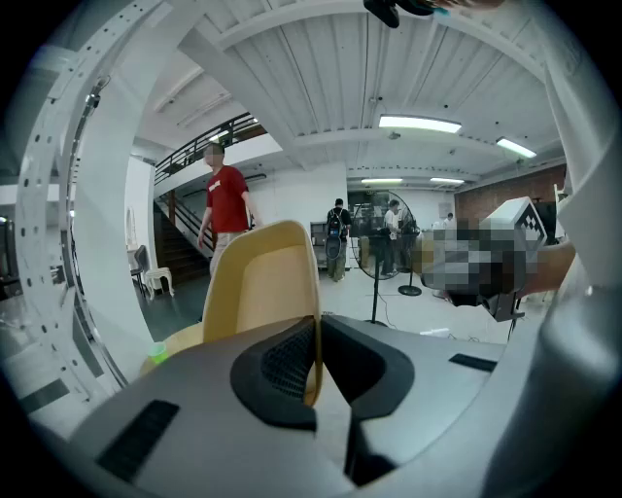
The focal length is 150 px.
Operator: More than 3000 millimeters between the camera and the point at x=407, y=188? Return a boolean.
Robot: true
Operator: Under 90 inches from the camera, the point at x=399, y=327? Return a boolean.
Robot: true
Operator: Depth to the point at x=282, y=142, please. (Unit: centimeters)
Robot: Looks like 216 centimeters.
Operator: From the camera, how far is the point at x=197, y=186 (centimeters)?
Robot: Close to 368 centimeters.
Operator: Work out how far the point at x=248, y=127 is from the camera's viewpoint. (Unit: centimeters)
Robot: Somewhere near 263 centimeters.
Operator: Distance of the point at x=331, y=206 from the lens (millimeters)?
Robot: The camera is 3675 millimeters from the point at x=331, y=206.
